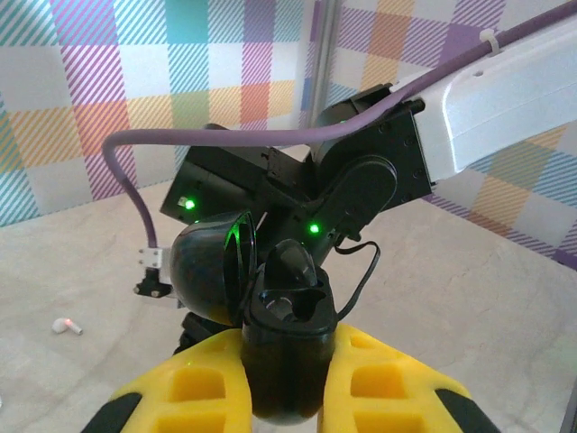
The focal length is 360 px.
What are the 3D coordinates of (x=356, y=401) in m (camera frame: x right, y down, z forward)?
(0.012, 0.031, 0.059)

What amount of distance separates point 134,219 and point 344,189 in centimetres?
49.2

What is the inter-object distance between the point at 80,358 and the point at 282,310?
0.39 metres

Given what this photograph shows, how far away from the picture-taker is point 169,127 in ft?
2.31

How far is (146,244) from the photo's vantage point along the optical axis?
550 millimetres

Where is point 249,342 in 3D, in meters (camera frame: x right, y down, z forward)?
(-0.007, 0.026, 0.072)

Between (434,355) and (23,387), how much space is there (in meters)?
0.45

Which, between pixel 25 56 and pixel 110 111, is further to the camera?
pixel 110 111

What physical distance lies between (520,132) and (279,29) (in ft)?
2.35

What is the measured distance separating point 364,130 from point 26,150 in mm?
566

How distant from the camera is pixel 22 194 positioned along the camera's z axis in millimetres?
564

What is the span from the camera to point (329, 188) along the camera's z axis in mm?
214

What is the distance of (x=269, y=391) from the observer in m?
0.07

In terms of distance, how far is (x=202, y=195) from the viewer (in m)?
0.23

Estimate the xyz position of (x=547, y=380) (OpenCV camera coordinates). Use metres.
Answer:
(0.316, 0.195, 0.420)

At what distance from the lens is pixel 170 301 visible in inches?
11.52

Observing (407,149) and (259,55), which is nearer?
(407,149)

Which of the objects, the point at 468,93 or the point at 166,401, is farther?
the point at 468,93

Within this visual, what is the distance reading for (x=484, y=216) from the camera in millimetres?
774

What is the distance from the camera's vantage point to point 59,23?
0.51 metres

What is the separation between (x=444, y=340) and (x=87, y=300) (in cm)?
45.9

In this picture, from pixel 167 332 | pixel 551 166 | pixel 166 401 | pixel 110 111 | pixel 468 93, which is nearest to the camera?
pixel 166 401

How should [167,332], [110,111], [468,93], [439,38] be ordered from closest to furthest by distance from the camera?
[468,93]
[167,332]
[110,111]
[439,38]
